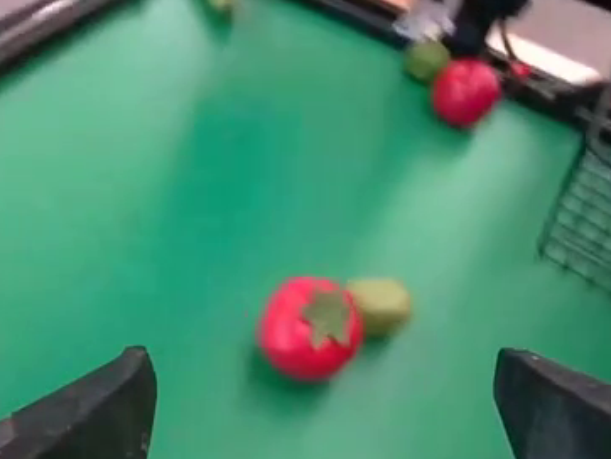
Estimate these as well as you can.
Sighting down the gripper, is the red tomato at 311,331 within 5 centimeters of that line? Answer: nope
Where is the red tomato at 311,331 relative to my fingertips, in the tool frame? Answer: 0.9 centimeters right; 9.3 centimeters down; 20.9 centimeters forward
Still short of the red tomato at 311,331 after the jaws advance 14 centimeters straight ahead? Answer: yep
